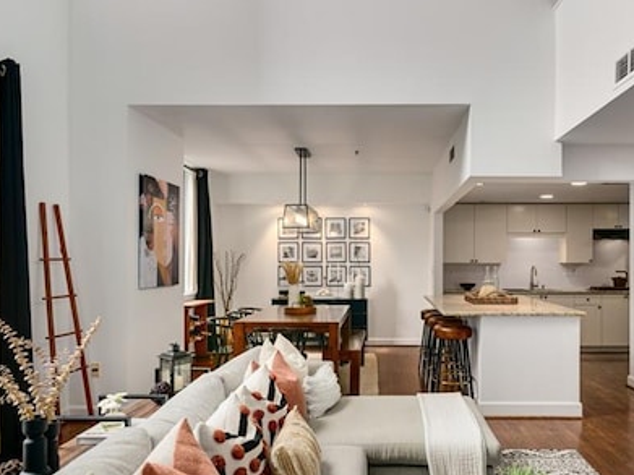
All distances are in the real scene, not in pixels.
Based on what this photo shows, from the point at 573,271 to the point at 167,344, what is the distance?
20.7 feet

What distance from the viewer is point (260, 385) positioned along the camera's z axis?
227 centimetres

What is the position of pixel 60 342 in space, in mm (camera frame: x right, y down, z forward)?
(-2016, 851, 4417)

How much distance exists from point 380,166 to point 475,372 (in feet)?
12.0

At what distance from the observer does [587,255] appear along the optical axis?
7.70 m

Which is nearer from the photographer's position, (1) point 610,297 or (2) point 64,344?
(2) point 64,344

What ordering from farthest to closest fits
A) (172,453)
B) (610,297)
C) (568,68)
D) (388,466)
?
(610,297)
(568,68)
(388,466)
(172,453)

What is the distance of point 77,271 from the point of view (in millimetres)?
4586

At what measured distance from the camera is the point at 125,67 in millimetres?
4574

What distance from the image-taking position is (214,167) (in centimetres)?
789

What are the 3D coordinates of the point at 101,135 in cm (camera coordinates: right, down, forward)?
(-174, -83, 460)

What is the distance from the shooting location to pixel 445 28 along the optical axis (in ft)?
13.9

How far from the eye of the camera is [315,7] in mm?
4372

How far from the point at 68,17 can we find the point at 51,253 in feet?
6.35

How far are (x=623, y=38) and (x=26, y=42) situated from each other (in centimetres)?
410

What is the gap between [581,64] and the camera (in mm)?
3601

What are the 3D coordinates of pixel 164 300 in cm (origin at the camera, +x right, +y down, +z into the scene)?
(-140, 60, 509)

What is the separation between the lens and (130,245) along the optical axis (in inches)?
180

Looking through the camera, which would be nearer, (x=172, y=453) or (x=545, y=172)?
(x=172, y=453)

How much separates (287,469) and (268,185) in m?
6.77

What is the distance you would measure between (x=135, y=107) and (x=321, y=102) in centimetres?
155

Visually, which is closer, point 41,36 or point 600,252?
point 41,36

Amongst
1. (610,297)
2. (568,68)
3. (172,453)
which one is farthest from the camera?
(610,297)
